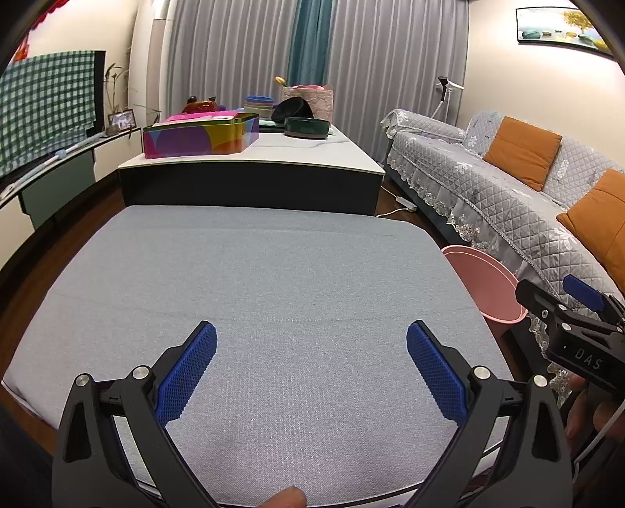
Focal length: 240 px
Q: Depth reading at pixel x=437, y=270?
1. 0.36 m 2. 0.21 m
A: 1.
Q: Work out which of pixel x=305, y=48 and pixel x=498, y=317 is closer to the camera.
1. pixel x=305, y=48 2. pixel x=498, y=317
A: 2.
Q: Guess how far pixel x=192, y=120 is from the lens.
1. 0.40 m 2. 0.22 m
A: 1.
